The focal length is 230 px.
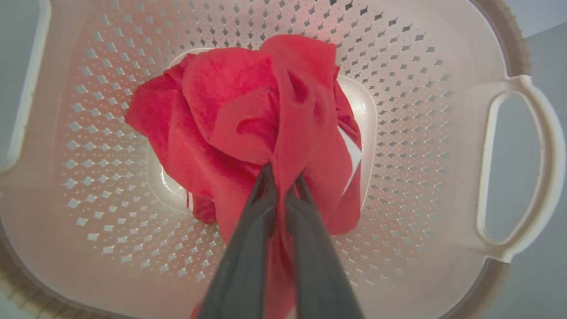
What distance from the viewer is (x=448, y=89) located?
7.29 inches

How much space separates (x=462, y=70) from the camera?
17.1 cm

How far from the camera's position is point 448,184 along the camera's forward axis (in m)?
0.185

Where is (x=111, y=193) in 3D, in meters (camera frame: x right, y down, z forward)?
(-0.141, 0.028, 0.188)

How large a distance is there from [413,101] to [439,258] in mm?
139

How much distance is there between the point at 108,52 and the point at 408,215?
0.929 ft

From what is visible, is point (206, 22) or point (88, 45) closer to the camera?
point (88, 45)

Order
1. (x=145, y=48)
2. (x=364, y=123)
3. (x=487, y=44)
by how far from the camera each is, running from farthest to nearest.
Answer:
(x=364, y=123)
(x=145, y=48)
(x=487, y=44)

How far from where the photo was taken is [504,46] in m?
0.144

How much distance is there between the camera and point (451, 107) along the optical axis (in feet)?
0.610

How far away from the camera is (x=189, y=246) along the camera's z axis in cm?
20.3

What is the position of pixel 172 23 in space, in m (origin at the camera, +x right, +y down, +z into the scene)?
(-0.096, -0.118, 0.194)

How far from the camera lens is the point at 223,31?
21.4cm

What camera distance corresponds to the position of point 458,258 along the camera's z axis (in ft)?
0.524

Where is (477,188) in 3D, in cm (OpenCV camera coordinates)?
(14.3, 2.2, 16.5)

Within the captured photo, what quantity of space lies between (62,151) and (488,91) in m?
0.304

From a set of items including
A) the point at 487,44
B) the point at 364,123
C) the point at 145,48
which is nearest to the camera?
the point at 487,44

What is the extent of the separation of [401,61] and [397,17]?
0.044 metres

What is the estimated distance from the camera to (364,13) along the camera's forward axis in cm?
17.8

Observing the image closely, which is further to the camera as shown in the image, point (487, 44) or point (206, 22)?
point (206, 22)

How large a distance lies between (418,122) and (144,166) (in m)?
0.269

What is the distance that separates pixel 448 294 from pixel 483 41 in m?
0.175

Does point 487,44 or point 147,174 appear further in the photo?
point 147,174
